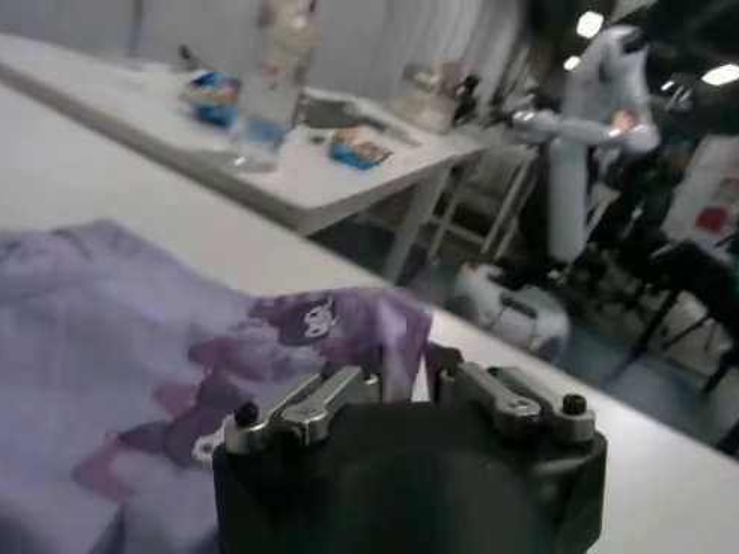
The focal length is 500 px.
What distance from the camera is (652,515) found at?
307 mm

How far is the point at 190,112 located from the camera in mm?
755

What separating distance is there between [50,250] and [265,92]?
0.375 meters

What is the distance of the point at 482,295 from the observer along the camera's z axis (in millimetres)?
2100

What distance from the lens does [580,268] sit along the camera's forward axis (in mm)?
3511

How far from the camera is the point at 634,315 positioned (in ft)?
11.627

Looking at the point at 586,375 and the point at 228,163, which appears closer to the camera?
the point at 228,163

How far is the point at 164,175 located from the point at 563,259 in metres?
1.890

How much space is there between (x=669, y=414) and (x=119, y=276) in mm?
2699

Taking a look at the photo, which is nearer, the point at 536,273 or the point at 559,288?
the point at 536,273

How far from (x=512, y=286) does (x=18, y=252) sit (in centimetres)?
210.8

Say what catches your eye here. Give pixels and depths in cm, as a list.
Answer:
- shirt (62,347): 28.2 cm

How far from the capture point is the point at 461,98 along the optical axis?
2.145 metres

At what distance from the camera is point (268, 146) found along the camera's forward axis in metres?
0.655

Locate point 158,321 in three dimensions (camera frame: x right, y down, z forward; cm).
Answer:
(-12.1, 2.6, 29.9)

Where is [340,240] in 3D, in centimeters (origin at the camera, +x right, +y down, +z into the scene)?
(-14.7, -19.7, 271.0)

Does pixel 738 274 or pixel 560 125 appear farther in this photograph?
pixel 738 274

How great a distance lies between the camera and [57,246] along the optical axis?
0.329m
